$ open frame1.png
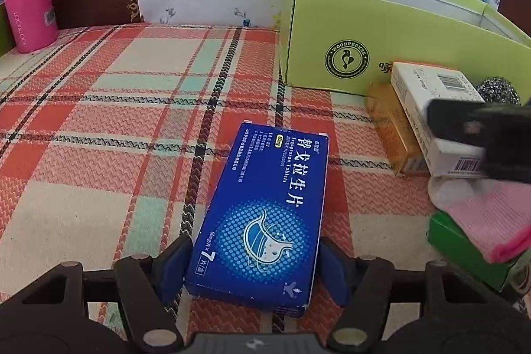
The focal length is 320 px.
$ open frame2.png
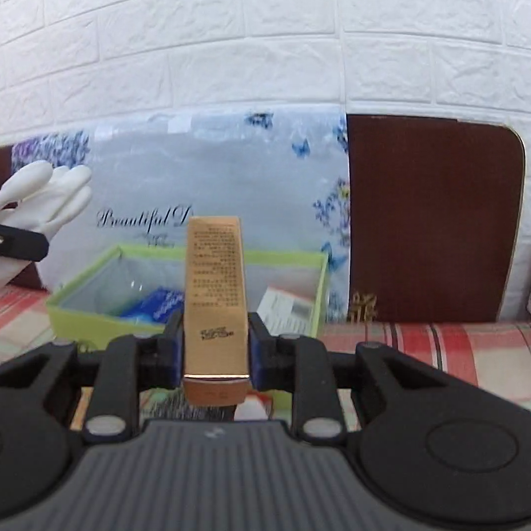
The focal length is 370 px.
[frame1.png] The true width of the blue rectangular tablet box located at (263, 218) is 5.1 cm.
